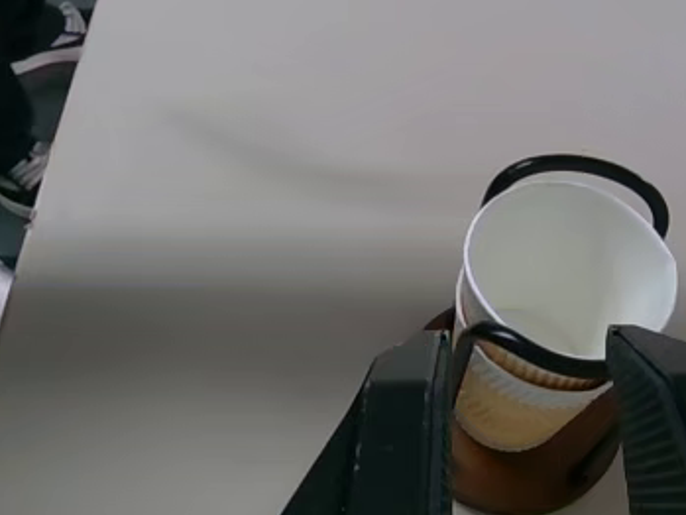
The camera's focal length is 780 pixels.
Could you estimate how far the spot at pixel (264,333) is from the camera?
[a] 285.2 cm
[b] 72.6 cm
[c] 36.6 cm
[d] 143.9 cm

[c]

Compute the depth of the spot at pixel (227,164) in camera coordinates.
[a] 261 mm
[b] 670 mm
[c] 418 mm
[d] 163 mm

[c]

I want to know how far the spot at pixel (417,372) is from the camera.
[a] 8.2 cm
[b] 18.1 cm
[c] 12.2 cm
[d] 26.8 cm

[a]

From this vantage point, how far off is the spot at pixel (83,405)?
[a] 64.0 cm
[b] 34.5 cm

[b]

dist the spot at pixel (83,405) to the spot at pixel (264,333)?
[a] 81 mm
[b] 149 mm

[a]

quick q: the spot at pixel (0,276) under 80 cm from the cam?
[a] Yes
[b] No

[a]

